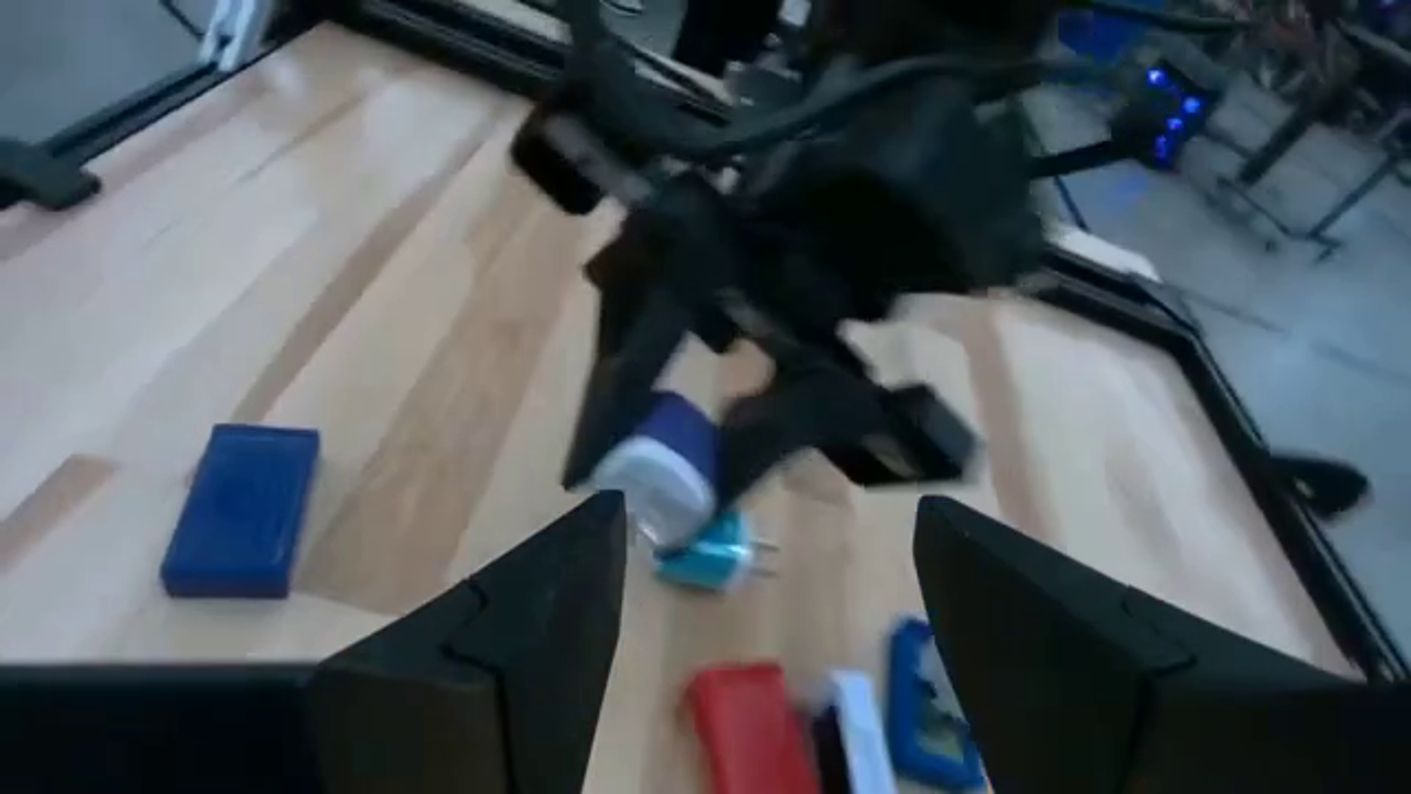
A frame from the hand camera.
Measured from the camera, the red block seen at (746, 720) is 25.1 cm away.
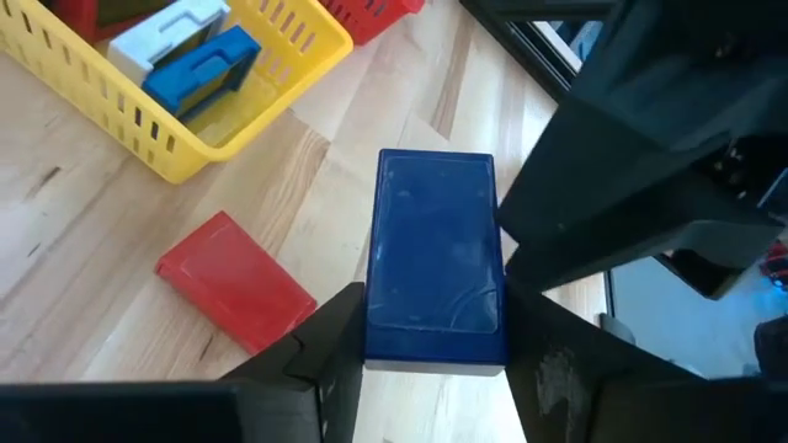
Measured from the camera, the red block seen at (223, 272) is 16.7 cm away.
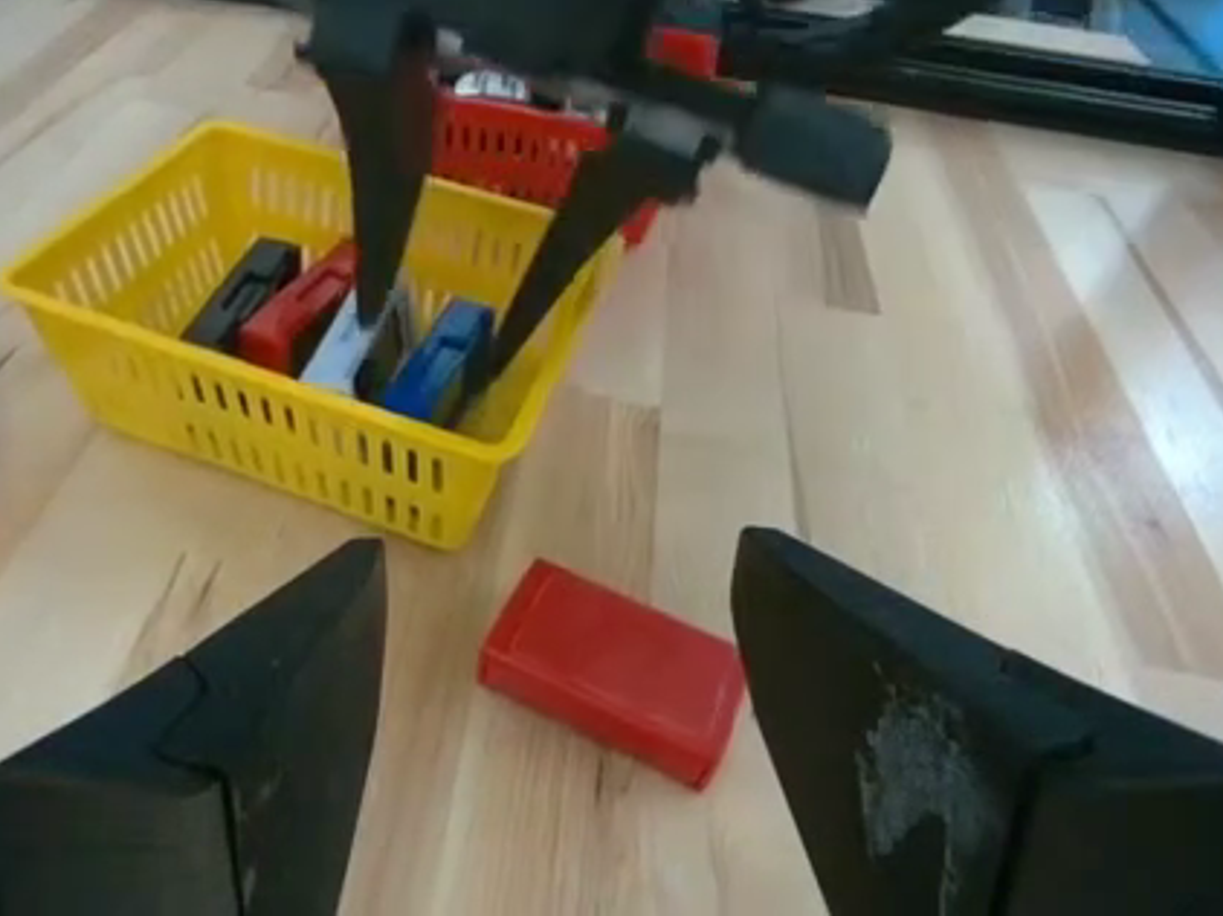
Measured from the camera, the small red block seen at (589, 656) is 23.2 cm away.
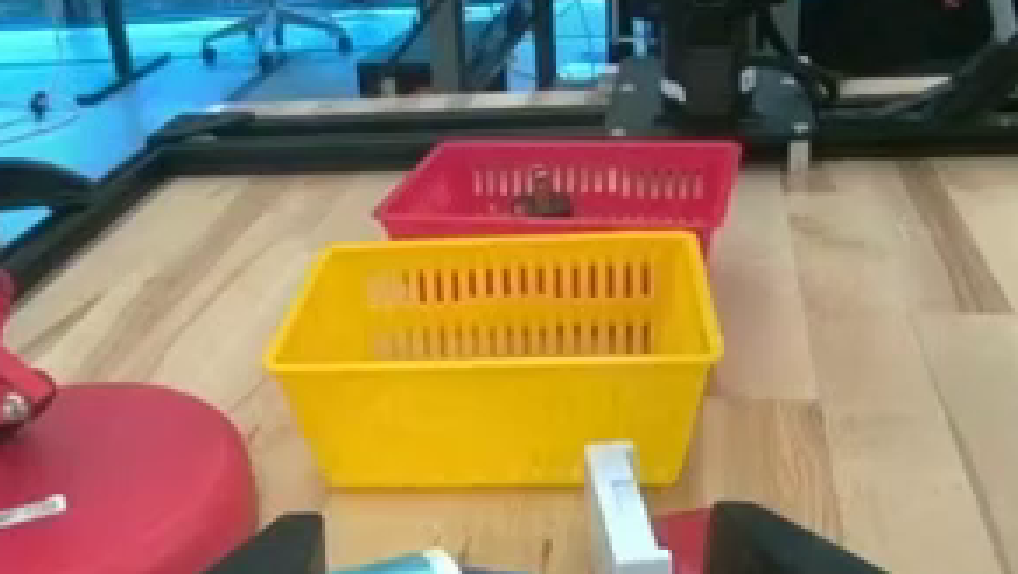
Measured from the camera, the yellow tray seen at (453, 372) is 37.1 cm away.
